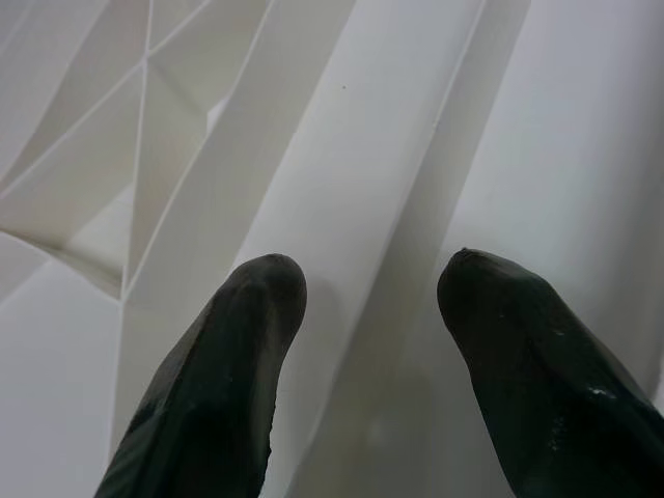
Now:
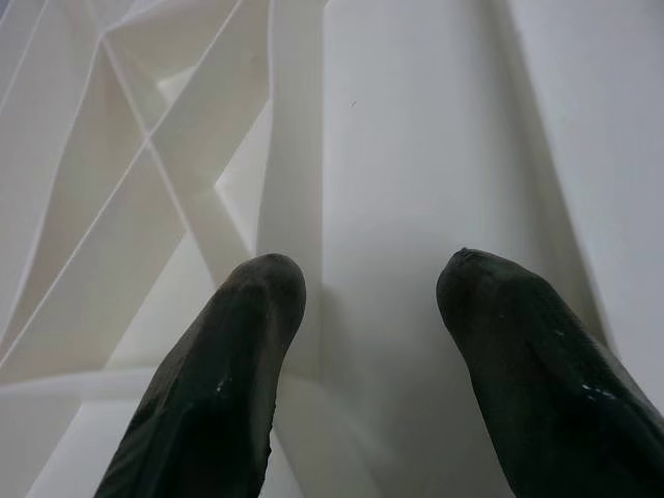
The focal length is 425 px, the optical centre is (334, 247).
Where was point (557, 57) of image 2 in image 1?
out of view
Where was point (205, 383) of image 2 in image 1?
on the gripper
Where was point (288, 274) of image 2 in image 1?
on the gripper
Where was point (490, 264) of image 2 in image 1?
on the gripper
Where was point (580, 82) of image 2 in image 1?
out of view
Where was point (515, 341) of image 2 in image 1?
on the gripper
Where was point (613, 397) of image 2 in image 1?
on the gripper
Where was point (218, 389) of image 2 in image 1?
on the gripper
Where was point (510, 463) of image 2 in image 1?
on the gripper
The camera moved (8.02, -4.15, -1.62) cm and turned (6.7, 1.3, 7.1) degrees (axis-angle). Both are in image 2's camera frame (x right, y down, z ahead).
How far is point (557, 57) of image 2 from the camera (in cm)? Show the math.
Same point in image 1: out of view, so can't triangulate
Depth ≈ 10.9 cm
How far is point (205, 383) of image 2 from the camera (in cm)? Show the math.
Same point in image 1: it moves with the camera, so can't triangulate
Depth ≈ 5.8 cm
